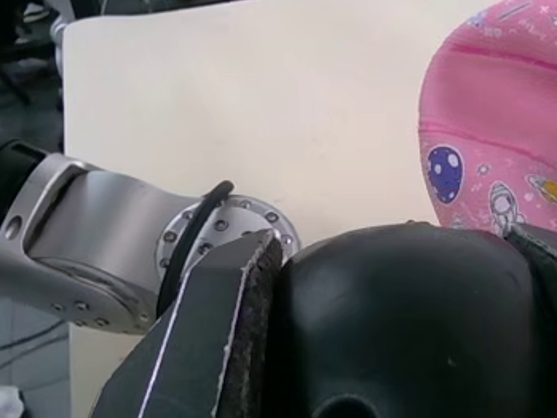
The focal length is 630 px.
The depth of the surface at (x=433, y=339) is 67 mm.
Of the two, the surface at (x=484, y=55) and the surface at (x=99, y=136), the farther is the surface at (x=99, y=136).
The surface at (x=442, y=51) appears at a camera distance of 289 mm.
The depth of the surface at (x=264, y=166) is 448 mm.
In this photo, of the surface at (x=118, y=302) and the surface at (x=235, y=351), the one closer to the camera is the surface at (x=235, y=351).
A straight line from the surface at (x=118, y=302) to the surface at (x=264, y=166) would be 215 mm long.
